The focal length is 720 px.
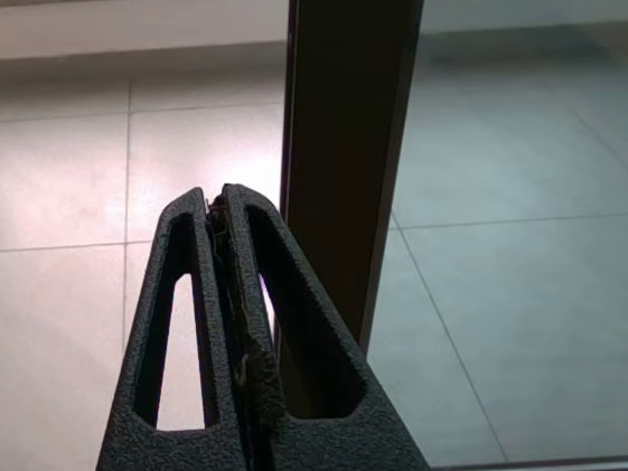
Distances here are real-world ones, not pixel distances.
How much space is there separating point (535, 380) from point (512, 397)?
74mm

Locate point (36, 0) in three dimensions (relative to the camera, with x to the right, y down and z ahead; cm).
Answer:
(-89.0, -76.3, 219.7)

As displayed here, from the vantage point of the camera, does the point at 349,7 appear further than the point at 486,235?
No

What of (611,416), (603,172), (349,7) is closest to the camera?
(349,7)

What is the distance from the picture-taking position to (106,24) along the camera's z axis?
2.29 m

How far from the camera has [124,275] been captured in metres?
1.55

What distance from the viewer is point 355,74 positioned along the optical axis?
1.793 feet

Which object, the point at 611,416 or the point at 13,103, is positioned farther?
the point at 13,103

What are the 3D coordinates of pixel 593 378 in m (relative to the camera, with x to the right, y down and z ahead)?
(0.502, 0.264, 1.460)

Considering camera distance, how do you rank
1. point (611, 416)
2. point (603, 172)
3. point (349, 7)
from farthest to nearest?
point (603, 172) > point (611, 416) > point (349, 7)

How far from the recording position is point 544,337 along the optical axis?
154.1cm

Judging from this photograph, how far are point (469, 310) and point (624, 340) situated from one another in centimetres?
28.2

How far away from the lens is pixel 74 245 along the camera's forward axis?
5.313 feet

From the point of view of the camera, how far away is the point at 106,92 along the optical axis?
7.102 feet

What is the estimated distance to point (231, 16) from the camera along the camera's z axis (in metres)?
2.32

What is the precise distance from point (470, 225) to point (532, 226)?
5.31 inches

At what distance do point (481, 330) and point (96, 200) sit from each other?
936 mm

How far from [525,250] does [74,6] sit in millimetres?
1533

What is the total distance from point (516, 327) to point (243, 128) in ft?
3.12

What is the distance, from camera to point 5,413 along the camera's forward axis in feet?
4.00

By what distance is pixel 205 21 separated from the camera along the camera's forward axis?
7.625ft

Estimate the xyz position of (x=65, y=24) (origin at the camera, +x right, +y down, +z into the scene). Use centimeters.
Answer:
(-81.5, -70.1, 226.6)

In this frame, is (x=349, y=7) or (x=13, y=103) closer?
(x=349, y=7)
